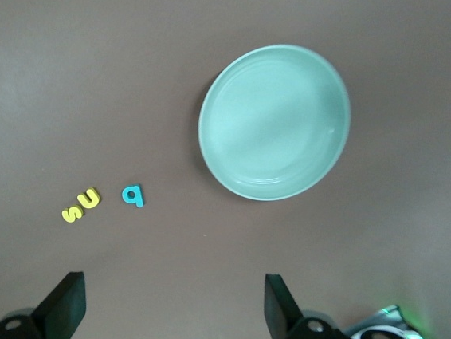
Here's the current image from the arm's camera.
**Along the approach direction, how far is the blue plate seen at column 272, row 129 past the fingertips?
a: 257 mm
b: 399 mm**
a

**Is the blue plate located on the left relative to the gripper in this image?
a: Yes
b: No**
b

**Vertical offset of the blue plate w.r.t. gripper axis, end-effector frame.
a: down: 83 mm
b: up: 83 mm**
b

